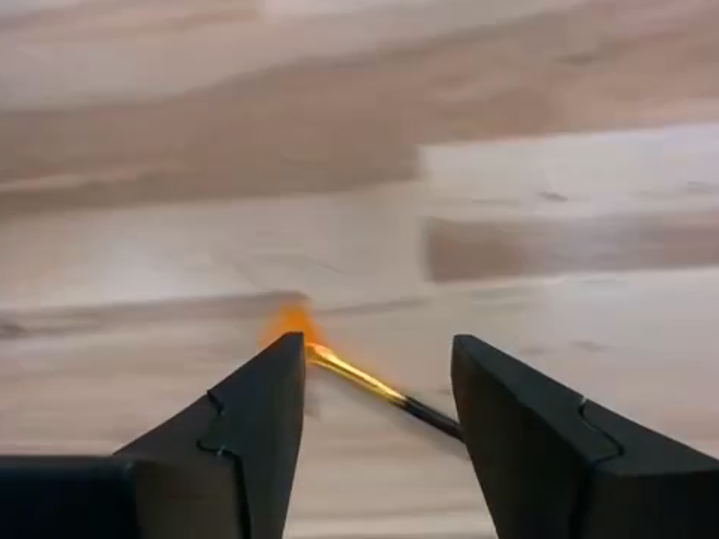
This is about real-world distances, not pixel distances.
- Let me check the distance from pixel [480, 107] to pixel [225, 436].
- 13.3 cm
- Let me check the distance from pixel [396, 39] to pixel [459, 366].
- 10.9 cm
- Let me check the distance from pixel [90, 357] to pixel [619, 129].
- 19.2 cm
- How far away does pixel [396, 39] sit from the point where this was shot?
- 15.4 cm
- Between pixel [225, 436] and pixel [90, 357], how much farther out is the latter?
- 10.4 cm
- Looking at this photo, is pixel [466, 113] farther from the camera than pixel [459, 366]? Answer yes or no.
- Yes
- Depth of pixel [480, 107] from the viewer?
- 15.6 cm
